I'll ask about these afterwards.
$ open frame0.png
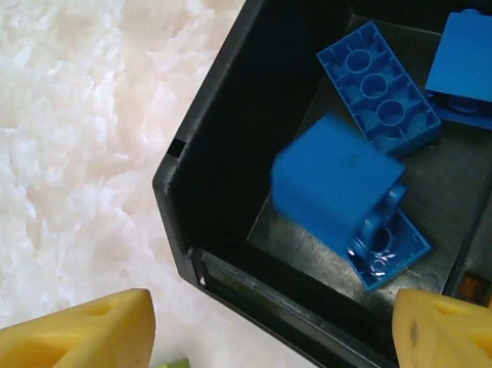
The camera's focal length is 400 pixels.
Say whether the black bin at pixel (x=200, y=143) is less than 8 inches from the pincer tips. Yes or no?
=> Yes.
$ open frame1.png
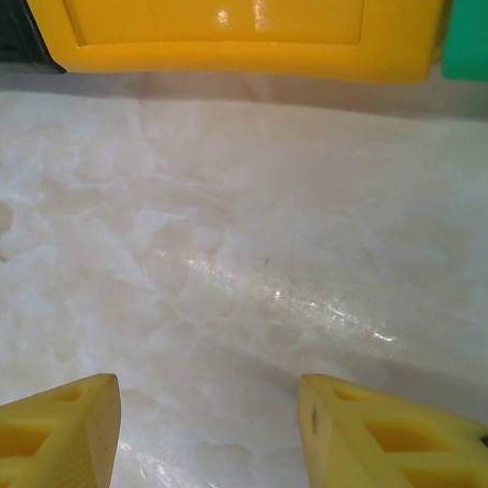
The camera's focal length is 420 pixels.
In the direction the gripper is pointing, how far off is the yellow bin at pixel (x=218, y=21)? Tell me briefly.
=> About 2 inches, forward only.
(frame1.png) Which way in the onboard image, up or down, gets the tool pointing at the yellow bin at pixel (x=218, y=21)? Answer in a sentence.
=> Camera frame says up.
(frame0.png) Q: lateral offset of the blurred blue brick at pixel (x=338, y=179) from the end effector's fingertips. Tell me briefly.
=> Estimate: 1 inch to the right.
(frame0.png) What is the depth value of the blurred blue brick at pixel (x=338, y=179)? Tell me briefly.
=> 6 inches from the camera.
